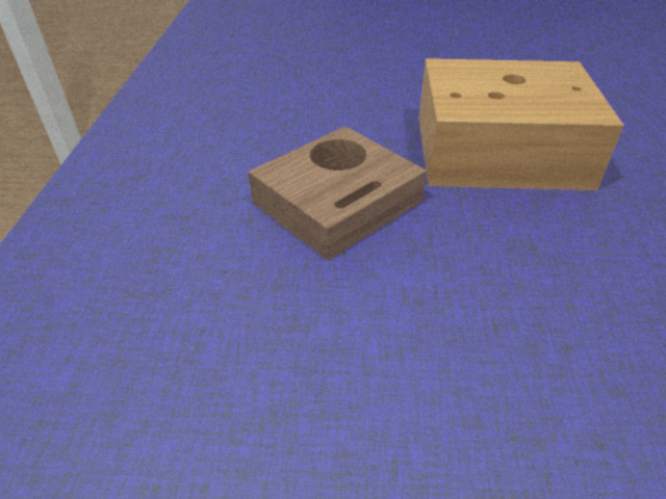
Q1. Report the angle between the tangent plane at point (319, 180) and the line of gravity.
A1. 90°

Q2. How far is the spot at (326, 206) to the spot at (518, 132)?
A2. 5 inches

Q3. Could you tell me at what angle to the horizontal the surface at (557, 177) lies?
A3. 90°

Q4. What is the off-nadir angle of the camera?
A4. 47°

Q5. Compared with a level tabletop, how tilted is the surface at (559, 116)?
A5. 0°

